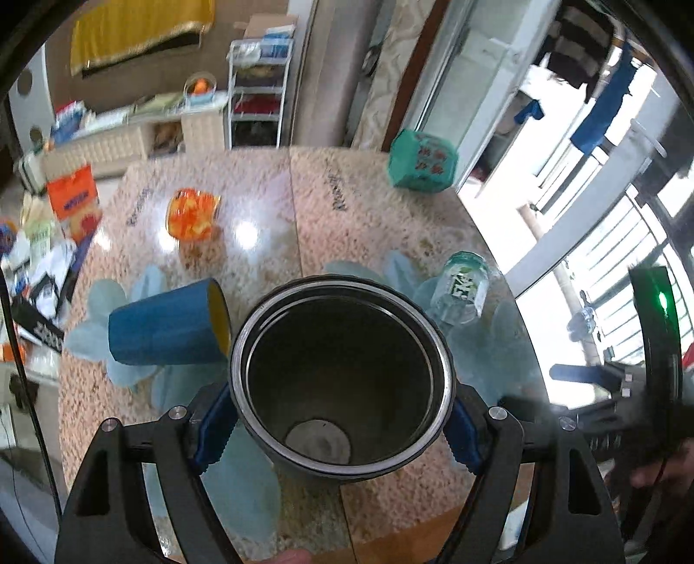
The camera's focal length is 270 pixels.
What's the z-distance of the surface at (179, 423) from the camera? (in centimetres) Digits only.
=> 6.5
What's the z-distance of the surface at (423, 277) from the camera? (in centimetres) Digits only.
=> 34.3
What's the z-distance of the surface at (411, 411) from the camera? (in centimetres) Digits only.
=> 10.1
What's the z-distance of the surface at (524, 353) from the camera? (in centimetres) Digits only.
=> 31.6
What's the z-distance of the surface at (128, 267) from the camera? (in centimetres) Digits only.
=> 25.9
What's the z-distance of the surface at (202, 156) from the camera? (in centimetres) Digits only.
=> 39.0
